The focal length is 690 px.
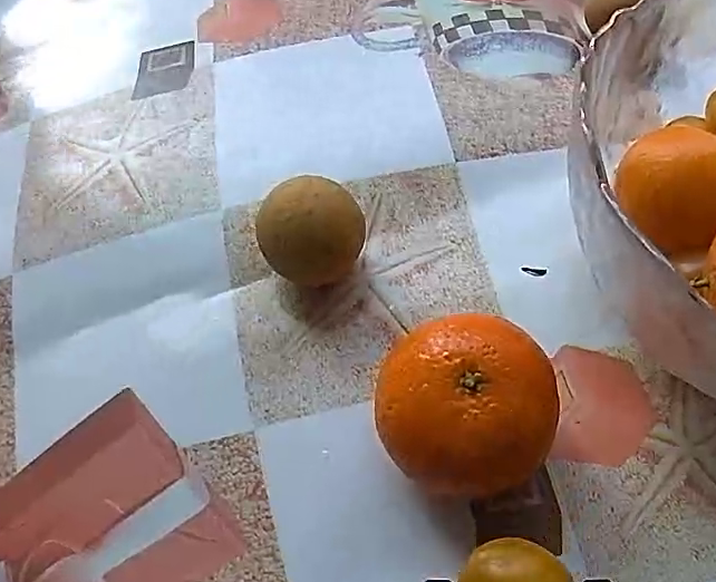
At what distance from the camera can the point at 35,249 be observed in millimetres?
189

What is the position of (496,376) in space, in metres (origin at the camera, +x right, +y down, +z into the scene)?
(0.026, 0.016, 0.128)

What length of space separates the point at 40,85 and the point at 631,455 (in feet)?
0.746

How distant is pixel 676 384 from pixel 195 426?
0.119 m

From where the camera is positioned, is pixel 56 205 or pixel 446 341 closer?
pixel 446 341

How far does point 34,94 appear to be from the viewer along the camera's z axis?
0.222 metres

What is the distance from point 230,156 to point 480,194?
0.073 meters

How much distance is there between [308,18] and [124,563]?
0.177 meters

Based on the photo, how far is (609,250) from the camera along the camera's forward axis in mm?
134

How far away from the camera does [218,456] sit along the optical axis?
0.516 feet

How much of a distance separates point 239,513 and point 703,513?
0.109 metres

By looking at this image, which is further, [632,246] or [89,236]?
[89,236]

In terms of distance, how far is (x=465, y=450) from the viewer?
0.413 feet

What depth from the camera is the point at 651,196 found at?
0.493 feet

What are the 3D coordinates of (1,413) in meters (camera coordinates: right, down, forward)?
(-0.098, 0.027, 0.167)

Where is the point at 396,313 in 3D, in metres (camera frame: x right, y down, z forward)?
(0.010, 0.006, 0.171)

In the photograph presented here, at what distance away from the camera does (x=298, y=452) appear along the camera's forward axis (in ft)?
0.512

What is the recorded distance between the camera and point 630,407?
15.5cm

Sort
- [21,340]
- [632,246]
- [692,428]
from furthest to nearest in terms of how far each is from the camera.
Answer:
[21,340]
[692,428]
[632,246]

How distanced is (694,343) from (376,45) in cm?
14.4

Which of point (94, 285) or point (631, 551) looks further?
point (94, 285)

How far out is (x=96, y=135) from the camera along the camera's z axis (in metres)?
0.208

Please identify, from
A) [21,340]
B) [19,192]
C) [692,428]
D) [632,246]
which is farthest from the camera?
[19,192]
